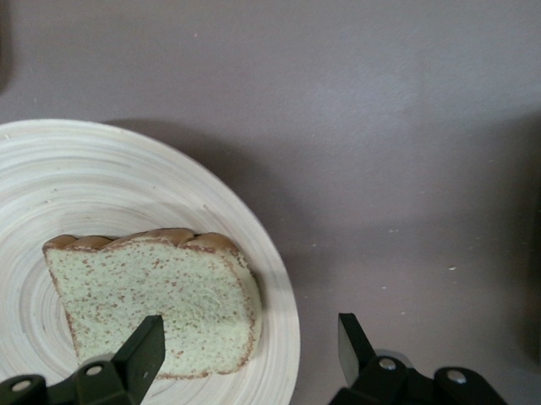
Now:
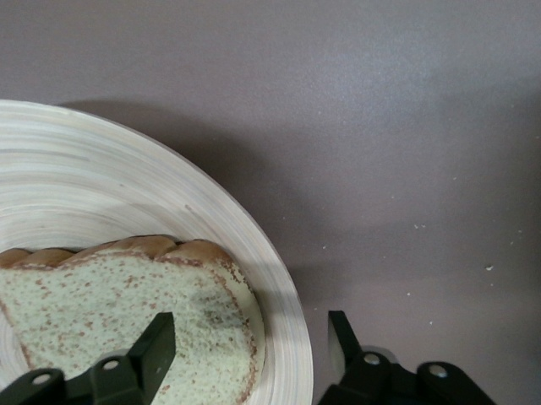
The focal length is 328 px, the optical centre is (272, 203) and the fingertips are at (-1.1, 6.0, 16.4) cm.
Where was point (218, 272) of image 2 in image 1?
[227, 258]
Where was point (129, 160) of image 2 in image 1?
[162, 168]
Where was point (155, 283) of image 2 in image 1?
[177, 266]
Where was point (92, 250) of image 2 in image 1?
[128, 237]
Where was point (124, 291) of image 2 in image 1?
[152, 271]
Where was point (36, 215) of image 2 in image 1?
[84, 208]
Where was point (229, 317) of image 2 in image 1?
[234, 295]
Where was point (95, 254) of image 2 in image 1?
[131, 240]
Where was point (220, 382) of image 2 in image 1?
[224, 349]
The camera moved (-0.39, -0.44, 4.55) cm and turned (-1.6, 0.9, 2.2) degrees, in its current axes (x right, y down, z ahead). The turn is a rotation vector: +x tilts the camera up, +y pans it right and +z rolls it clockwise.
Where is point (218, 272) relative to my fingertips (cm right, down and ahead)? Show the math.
In image 1: (227, 258)
Lens distortion: small
Without the rotation = (227, 258) rotated by (1.6, -0.9, -2.2) degrees = (224, 251)
Shift in y = 251 - 272 = -21 px
Pixels from centre = 251 - 203 = 48 px
Depth = (focal length * move down - pixels from centre * move ahead) / shift = (328 * (-0.44) - 48 * 4.55) / (-21) = (-144.32 - 218.4) / (-21) = -362.72 / (-21) = 17.3 cm
Right of the camera = (x - centre x) * depth / focal length = (218 - 272) * 17.3 / 328 = -2.8 cm
Down from the camera = (y - centre y) * depth / focal length = (272 - 203) * 17.3 / 328 = 3.6 cm
From the fingertips = (right, down, depth) - fingertips = (-2.8, 3.6, 17.3) - (-1.1, 6.0, 16.4) = (-1.7, -2.4, 0.9) cm
Between the fingers? no
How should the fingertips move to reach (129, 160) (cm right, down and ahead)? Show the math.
In image 1: (162, 168)
Lens distortion: small
Without the rotation = (162, 168) rotated by (1.6, -0.9, -2.2) degrees = (154, 163)
Shift in x = 154 - 129 = 25 px
Pixels from centre = 154 - 272 = -118 px
Depth = (focal length * move right - pixels from centre * move ahead) / shift = (328 * (-0.39) - (-118) * 4.55) / 25 = (-127.92 - (-536.9)) / 25 = 408.98 / 25 = 16.4 cm
Right of the camera = (x - centre x) * depth / focal length = (129 - 272) * 16.4 / 328 = -7.1 cm
Down from the camera = (y - centre y) * depth / focal length = (160 - 203) * 16.4 / 328 = -2.1 cm
From the fingertips = (right, down, depth) - fingertips = (-7.1, -2.1, 16.4) - (-1.1, 6.0, 16.4) = (-6.0, -8.1, 0.0) cm
Between the fingers? no
